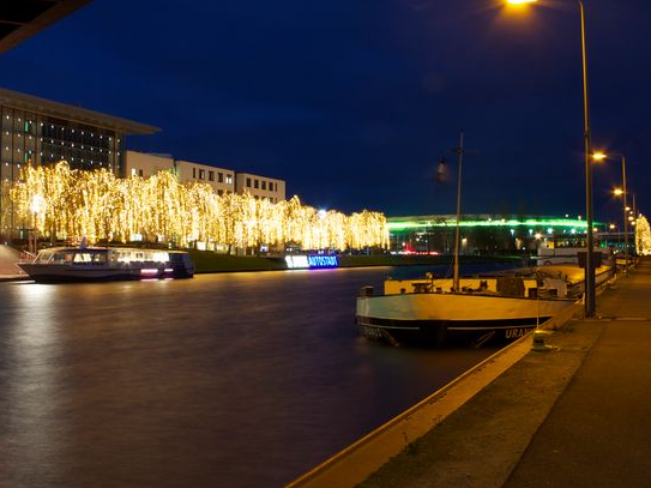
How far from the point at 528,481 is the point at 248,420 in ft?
24.5

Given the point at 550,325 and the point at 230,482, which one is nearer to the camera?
the point at 230,482

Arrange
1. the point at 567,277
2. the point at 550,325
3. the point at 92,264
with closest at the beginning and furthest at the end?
the point at 550,325, the point at 567,277, the point at 92,264

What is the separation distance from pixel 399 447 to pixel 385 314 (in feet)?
58.8

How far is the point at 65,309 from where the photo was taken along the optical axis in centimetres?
4004

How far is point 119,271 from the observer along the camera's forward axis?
73618 mm

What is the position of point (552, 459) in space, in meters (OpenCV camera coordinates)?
(2.21, 2.10, 9.17)

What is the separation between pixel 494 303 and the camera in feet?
89.2

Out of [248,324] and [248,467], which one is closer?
[248,467]

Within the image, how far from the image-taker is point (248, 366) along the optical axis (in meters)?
22.1

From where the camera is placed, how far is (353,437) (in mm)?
13735

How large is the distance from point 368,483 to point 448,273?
234ft

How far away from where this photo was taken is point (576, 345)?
20167mm

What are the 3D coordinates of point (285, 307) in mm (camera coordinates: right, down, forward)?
(-1897, 3003, 43364)

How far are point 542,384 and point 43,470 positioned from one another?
297 inches

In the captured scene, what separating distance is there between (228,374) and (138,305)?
24.5 meters

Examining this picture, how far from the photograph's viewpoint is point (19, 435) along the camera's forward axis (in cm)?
1332

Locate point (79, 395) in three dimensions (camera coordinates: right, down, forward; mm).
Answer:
(-4651, 2853, 17167)

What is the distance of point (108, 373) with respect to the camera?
66.0ft

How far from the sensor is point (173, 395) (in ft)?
57.2

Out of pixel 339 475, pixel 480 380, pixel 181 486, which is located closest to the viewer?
pixel 339 475

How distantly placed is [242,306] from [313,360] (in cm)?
2074

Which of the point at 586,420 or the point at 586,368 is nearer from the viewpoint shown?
the point at 586,420
